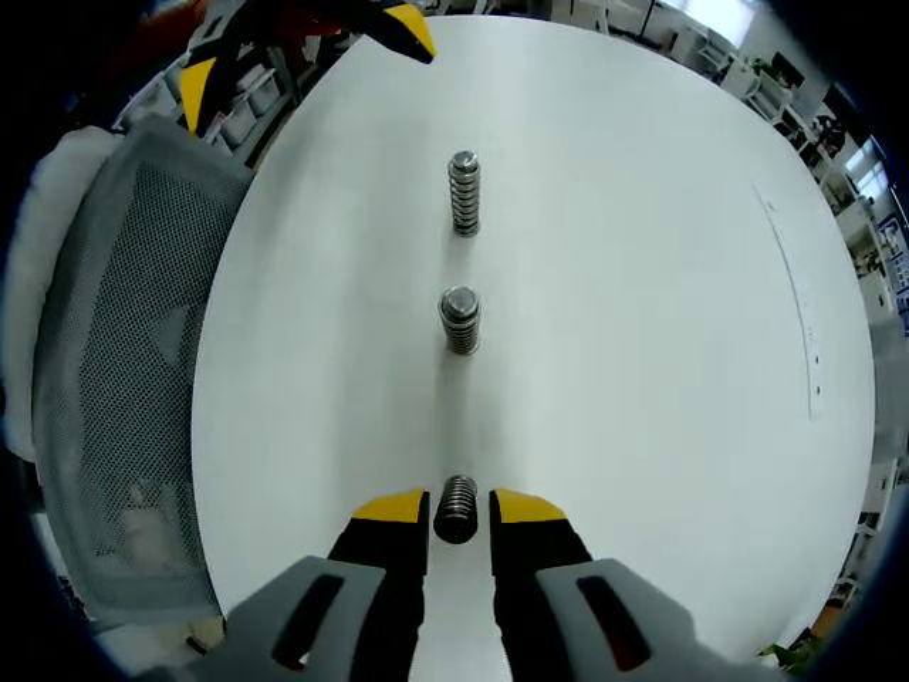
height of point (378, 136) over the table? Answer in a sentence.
Its height is 0.0cm.
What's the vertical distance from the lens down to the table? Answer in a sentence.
The camera is at 16.0cm.
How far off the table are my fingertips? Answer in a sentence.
The tips are 2.5cm up.
